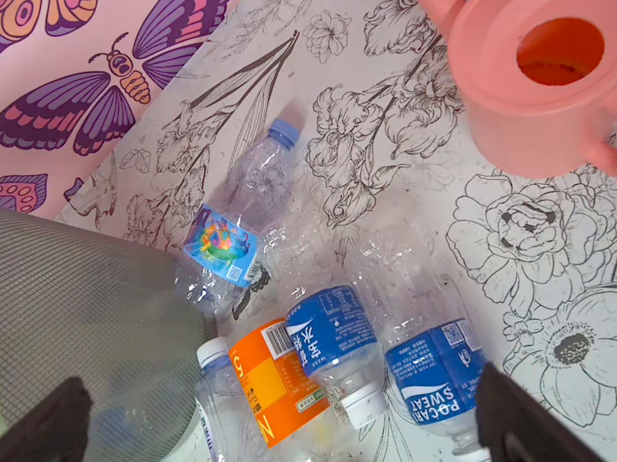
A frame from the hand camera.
Question: A sideways reach starts at the pink watering can at x=547, y=36 and ends at the barcode label at x=275, y=332. Which image direction is that, right or left?
a: left b: right
Answer: a

Question: Would moving the gripper leftward in the image take it from the pink watering can at x=547, y=36 toward the barcode label at x=275, y=332?
a: yes b: no
Answer: a

Question: Suppose the pink watering can at x=547, y=36 and the barcode label at x=275, y=332 were aligned directly in front of the lens, one behind the other. Which would be hidden, the pink watering can at x=547, y=36 or the barcode label at x=275, y=332?
a: the barcode label b: the pink watering can
Answer: a

Question: If the barcode label at x=275, y=332 and the pink watering can at x=547, y=36 swapped places, would the barcode label at x=275, y=332 end up farther from the camera than it is now?
a: yes b: no
Answer: b

